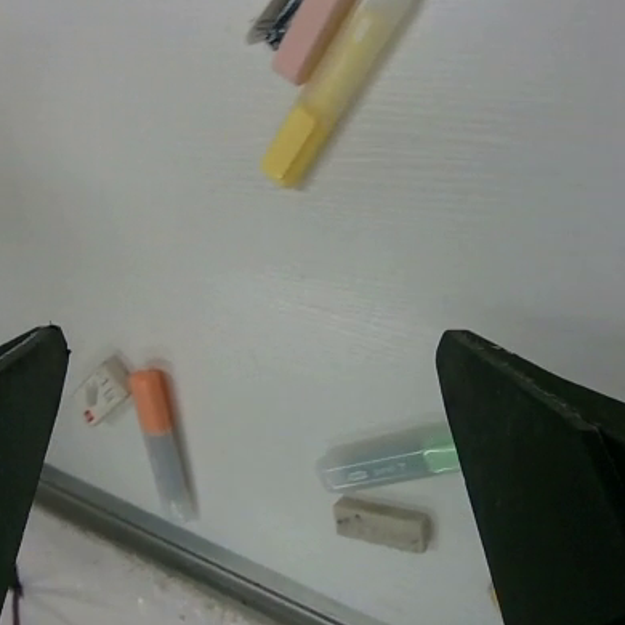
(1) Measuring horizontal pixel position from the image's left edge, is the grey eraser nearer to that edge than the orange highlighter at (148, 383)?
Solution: no
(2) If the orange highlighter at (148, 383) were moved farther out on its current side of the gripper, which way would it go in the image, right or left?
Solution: left
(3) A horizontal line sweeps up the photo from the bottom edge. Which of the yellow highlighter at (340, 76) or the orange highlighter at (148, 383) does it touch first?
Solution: the orange highlighter
